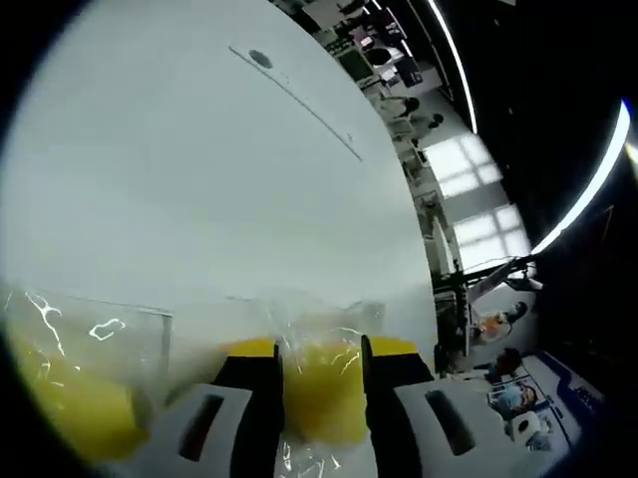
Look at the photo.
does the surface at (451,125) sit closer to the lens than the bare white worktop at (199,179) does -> no
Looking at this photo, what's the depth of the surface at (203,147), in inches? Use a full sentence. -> Relative to the camera, the surface at (203,147) sits at a depth of 4.6 inches.
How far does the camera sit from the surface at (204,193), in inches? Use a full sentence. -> The depth of the surface at (204,193) is 4.4 inches.
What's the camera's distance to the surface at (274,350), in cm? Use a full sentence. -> The z-distance from the camera to the surface at (274,350) is 8.7 centimetres.
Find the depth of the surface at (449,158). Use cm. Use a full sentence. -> The surface at (449,158) appears at a camera distance of 420.6 centimetres.
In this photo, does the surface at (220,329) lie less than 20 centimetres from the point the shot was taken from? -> yes
